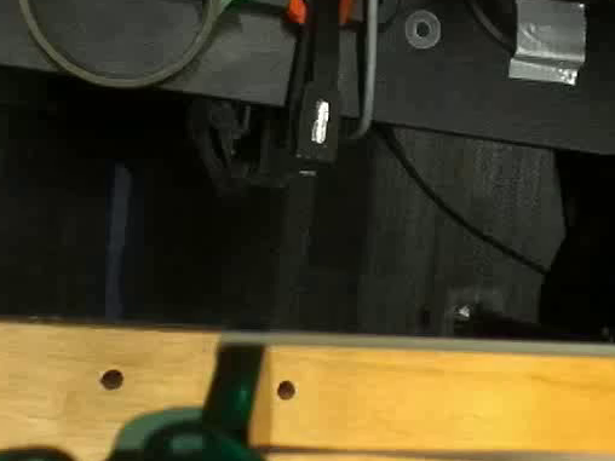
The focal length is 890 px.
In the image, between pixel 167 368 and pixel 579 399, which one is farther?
pixel 579 399

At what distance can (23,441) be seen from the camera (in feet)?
1.287

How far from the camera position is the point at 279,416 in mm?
414

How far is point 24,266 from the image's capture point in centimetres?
114.2

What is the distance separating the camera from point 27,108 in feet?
3.715

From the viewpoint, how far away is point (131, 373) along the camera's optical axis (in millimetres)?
400

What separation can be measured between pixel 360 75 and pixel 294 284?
80.3cm

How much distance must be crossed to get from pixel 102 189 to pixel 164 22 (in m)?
0.771

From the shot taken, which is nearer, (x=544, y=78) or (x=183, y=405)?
(x=183, y=405)

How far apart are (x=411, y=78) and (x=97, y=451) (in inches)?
9.04

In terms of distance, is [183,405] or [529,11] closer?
[183,405]

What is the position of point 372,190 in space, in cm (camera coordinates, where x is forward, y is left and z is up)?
(123.3, -9.1, 5.6)

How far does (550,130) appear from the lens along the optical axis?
1.486 ft

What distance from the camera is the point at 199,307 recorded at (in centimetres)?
119.1

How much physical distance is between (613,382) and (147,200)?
0.818 m

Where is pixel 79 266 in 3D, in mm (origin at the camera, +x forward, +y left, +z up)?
(1156, 293, -47)

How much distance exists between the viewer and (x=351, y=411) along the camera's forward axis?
0.421 m

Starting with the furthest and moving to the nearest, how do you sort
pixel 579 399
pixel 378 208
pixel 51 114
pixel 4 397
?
pixel 378 208
pixel 51 114
pixel 579 399
pixel 4 397

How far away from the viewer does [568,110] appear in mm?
455

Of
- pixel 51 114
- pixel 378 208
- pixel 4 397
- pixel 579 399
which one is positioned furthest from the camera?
pixel 378 208

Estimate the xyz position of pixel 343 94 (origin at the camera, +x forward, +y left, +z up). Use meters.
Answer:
(0.426, -0.017, 0.065)

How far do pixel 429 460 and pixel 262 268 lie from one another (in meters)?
0.789

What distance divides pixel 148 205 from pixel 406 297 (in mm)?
379
